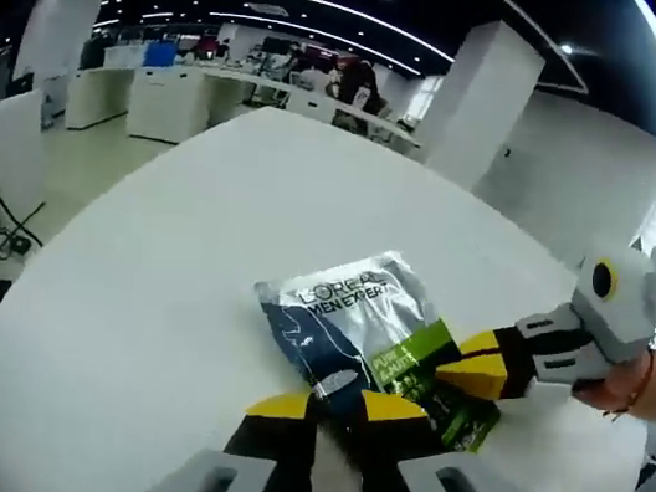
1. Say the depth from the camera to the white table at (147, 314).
approximately 10.7 cm
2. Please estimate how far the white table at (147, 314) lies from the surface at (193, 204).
approximately 11.2 cm
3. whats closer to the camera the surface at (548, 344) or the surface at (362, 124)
the surface at (548, 344)
